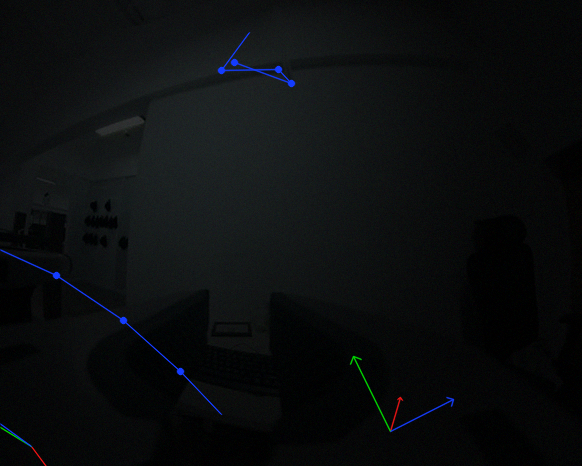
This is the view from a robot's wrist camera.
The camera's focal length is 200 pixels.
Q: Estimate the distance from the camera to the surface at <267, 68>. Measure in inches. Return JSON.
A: {"value_in": 38.5}
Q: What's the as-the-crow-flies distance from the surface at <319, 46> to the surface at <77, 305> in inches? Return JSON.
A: {"value_in": 163.3}
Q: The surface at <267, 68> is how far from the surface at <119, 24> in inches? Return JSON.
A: {"value_in": 91.3}
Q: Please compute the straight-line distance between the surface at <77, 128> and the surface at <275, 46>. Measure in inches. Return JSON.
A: {"value_in": 79.9}
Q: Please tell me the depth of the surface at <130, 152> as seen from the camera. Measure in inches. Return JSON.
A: {"value_in": 107.2}
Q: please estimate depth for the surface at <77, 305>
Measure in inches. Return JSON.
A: {"value_in": 77.4}
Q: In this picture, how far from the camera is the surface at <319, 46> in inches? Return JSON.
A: {"value_in": 37.0}
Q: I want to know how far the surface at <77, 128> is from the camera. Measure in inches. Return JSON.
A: {"value_in": 43.3}
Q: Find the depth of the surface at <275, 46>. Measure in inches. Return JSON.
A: {"value_in": 37.6}
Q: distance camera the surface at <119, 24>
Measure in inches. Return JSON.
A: {"value_in": 40.5}
